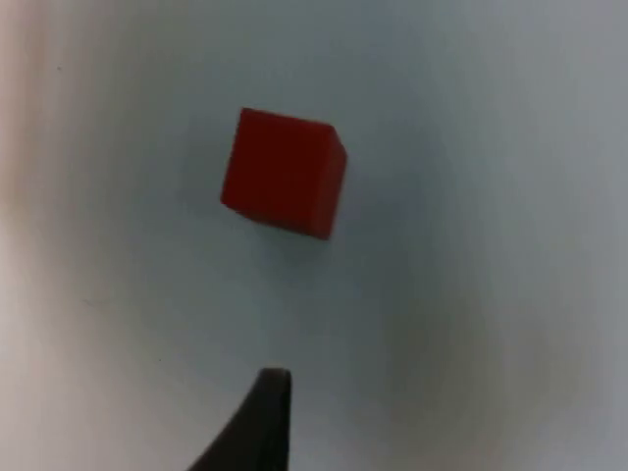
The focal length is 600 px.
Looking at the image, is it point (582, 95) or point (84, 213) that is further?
point (84, 213)

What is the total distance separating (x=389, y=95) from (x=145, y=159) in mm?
154

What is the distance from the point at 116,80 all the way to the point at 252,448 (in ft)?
1.155

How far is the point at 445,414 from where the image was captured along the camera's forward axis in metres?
0.308

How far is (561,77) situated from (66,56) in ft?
1.011

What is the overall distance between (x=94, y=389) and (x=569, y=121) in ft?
1.010

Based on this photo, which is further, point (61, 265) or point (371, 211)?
point (61, 265)

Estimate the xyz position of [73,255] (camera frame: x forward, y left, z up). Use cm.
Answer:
(37.4, 14.9, -0.2)

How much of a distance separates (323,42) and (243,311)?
0.168 meters

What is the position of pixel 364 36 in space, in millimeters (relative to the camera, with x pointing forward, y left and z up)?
(356, -31, 128)

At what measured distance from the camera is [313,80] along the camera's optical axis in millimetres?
358

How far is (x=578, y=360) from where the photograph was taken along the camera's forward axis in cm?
29.8

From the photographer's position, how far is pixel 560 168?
0.318 m

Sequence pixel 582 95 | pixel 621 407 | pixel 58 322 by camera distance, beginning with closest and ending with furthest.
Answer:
pixel 621 407
pixel 582 95
pixel 58 322

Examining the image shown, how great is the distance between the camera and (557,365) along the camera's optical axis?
0.300m

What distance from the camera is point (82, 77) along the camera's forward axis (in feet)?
1.291

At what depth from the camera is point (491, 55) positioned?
1.108 ft

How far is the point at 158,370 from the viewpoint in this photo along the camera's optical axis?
34.9 centimetres

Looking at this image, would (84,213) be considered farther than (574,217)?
Yes

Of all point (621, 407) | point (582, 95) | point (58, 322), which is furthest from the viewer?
point (58, 322)

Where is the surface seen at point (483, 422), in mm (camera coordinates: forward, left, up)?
(303, -86, -86)

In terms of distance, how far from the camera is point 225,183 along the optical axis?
30.3cm

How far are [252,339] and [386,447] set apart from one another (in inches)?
3.67
